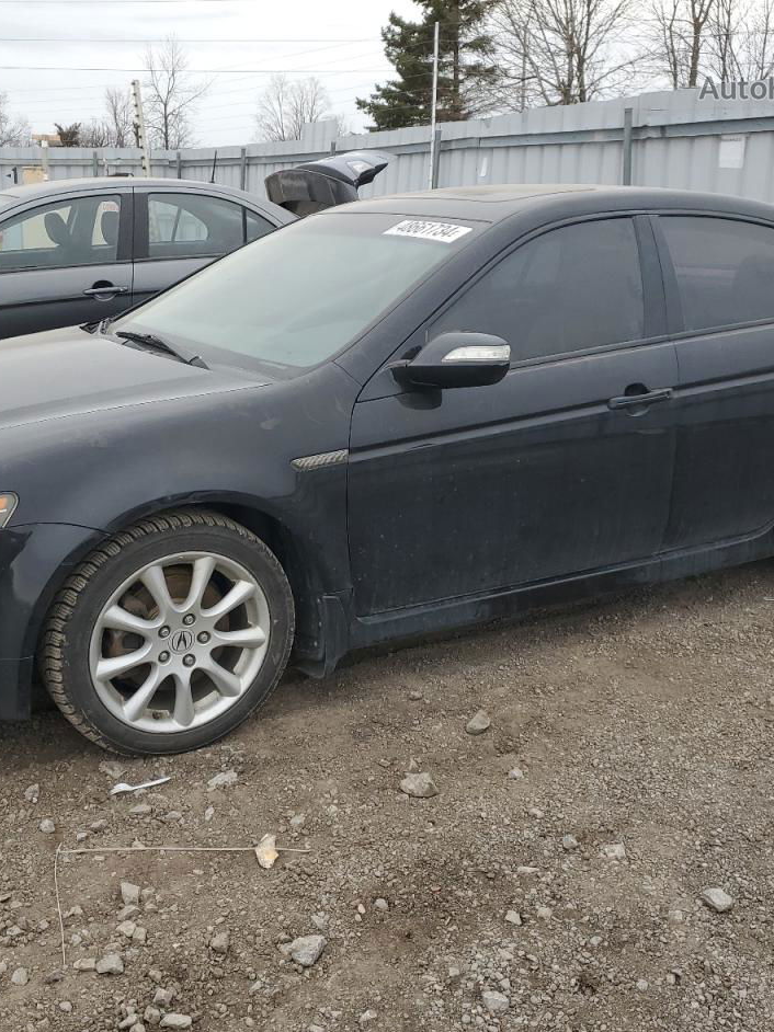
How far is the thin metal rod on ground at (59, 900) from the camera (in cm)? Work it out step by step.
Endpoints: (56, 847), (62, 968)
Real span ≈ 28.4 cm
Span in the image = √((62 - 56)² + (968 - 847)²) = 121 px
Focal length ≈ 1160 px
Depth = focal length × real span / span in the image = 1160 × 28.4 / 121 = 272.3 cm
